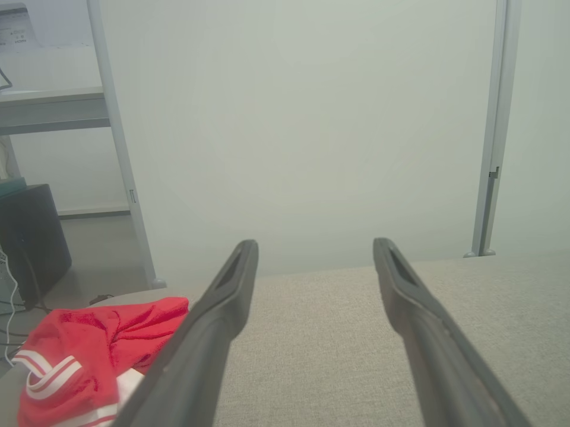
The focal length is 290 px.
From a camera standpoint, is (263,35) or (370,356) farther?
(263,35)

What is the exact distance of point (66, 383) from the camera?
0.254 metres

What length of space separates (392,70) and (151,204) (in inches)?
27.85

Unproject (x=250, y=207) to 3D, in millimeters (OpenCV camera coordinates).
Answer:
(-92, -16, 808)

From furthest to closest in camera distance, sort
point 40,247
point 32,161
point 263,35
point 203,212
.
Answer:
1. point 32,161
2. point 40,247
3. point 203,212
4. point 263,35

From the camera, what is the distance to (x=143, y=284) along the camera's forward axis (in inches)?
57.41

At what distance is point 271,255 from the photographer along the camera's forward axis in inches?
33.27

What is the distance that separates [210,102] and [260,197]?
0.848ft

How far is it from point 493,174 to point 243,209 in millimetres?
715

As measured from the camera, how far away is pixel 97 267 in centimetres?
169.6

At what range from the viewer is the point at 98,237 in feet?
7.352

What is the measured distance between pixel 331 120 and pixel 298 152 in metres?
0.118

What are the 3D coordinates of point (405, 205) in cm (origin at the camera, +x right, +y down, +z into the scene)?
(34.0, -2.3, 80.1)

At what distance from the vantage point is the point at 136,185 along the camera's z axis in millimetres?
797

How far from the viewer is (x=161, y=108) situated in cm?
74.4

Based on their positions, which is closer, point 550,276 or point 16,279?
point 550,276

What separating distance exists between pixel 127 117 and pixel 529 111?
104.5 cm

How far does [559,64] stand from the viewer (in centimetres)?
68.7

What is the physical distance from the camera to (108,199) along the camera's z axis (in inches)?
110.62

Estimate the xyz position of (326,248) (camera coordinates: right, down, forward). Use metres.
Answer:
(0.120, 0.103, 0.839)

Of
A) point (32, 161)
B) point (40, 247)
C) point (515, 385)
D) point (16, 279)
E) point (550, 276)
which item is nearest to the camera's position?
point (515, 385)

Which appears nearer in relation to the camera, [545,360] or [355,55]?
[545,360]

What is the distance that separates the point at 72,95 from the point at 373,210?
2.684ft
